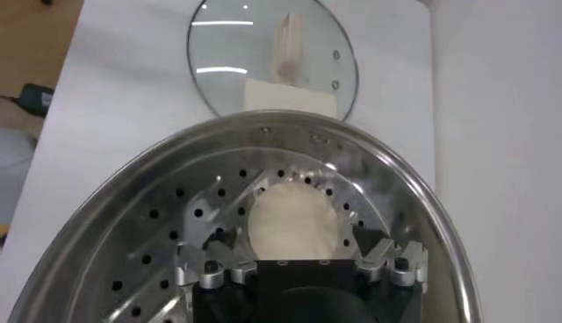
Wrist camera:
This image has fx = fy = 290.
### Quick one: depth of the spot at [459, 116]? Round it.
Along the camera's viewing axis, the spot at [459, 116] is 51 centimetres out.

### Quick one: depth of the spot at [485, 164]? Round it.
Along the camera's viewing axis, the spot at [485, 164] is 45 centimetres out.

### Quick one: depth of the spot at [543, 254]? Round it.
Along the camera's viewing axis, the spot at [543, 254] is 36 centimetres out.

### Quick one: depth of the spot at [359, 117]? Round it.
Along the camera's viewing axis, the spot at [359, 117] is 49 centimetres out.

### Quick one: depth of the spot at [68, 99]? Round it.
Along the camera's viewing axis, the spot at [68, 99] is 36 centimetres out.

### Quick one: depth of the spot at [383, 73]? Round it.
Along the camera's viewing axis, the spot at [383, 73] is 52 centimetres out.

